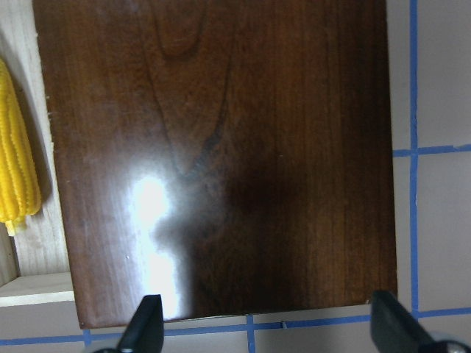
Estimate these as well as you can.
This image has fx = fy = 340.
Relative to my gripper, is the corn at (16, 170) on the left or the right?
left

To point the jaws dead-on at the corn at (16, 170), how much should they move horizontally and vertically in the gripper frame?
left: 221 mm, up: 46 mm

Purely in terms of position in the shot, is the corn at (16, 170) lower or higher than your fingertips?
higher

